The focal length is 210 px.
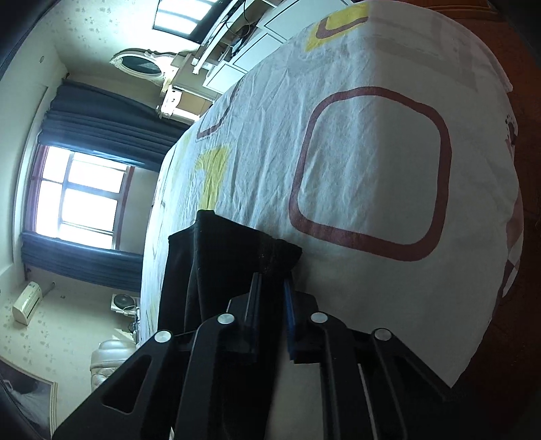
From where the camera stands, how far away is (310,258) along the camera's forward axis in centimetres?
12.6

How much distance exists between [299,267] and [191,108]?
8.811ft

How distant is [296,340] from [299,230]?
0.260ft

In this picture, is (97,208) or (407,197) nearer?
(407,197)

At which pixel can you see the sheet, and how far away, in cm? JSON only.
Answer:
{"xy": [372, 169], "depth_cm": 10.2}

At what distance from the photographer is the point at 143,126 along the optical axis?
2.262 m

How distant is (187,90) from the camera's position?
5.110 feet

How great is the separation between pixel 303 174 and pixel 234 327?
109mm

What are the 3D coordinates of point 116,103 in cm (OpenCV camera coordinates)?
(-223.2, -178.7, 192.1)

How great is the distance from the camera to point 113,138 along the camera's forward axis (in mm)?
2046

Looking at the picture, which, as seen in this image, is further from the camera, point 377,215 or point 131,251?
point 131,251

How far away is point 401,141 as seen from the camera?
0.089 meters

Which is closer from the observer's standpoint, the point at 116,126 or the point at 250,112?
the point at 250,112

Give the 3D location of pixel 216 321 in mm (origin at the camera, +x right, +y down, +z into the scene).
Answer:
(-23, 37, 76)

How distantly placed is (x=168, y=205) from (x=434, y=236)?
0.742m

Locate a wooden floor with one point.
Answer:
[531,225]

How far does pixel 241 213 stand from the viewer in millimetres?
204

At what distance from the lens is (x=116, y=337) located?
182.2 centimetres

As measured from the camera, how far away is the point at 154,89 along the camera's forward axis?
2.172 m

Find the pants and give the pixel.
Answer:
(230, 250)
